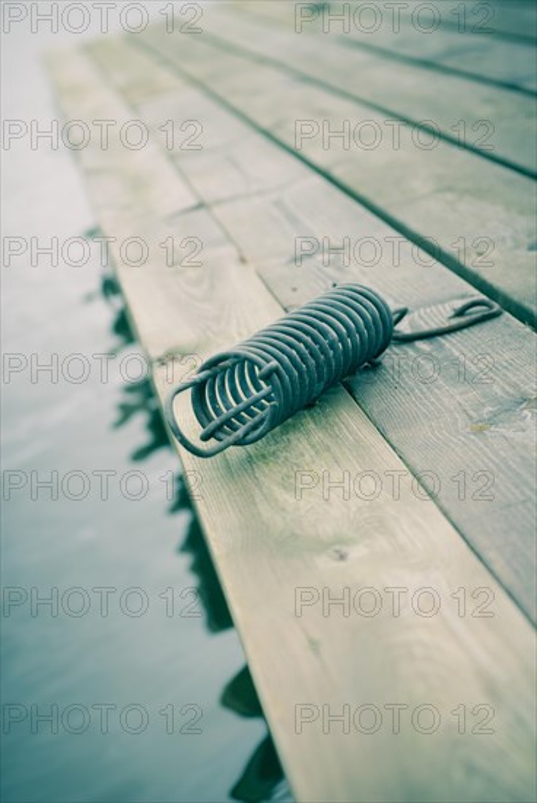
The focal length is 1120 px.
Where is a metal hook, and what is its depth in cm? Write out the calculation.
Location: (450, 326)
Edge pixels: (393, 335), (499, 307)
Span in pixels = √((499 - 393)² + (335 - 307)²) = 110 px
Actual span ≈ 7.0 cm
Distance = focal length × actual span / span in pixels = 1120 × 7.0 / 110 = 71.3 cm
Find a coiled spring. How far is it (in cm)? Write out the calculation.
Location: (292, 364)
Edge pixels: (172, 428), (485, 300)
Span in pixels = √((485 - 172)² + (428 - 300)²) = 338 px
Actual span ≈ 19.6 cm
Distance = focal length × actual span / span in pixels = 1120 × 19.6 / 338 = 64.9 cm
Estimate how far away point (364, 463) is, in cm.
61.5
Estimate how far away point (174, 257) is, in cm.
86.9
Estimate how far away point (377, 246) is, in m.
0.826
